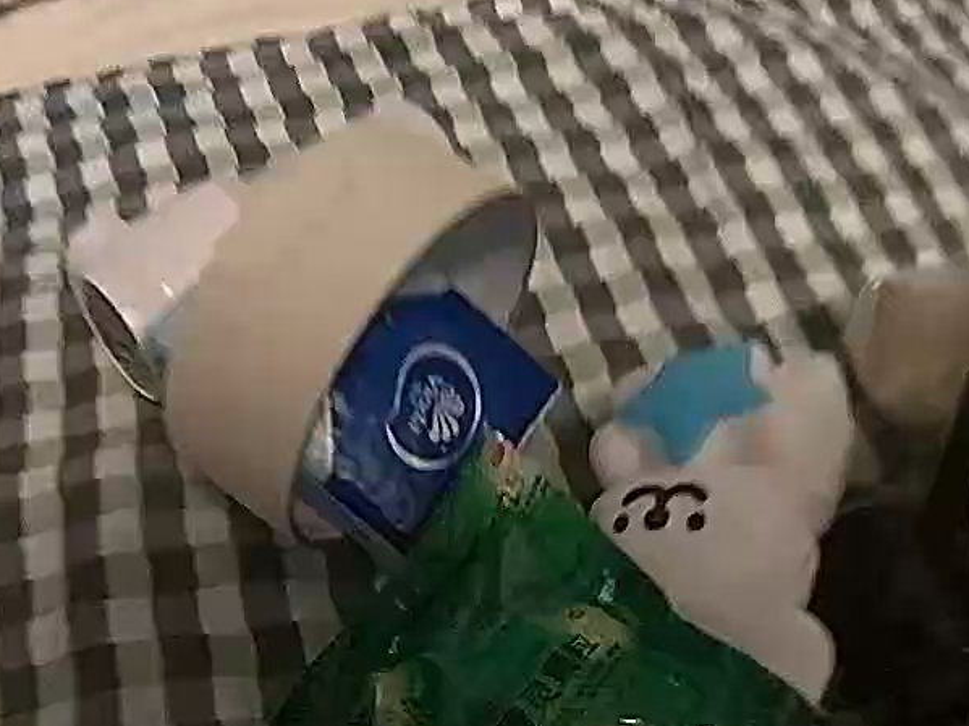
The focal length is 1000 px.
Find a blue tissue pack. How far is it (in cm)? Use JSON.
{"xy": [427, 374], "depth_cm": 20.0}
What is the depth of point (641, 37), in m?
0.294
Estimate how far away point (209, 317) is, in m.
0.166
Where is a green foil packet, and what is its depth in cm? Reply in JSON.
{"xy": [518, 673], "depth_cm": 15.2}
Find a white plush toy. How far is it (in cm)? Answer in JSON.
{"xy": [725, 461], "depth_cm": 16.7}
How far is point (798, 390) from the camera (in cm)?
17.2
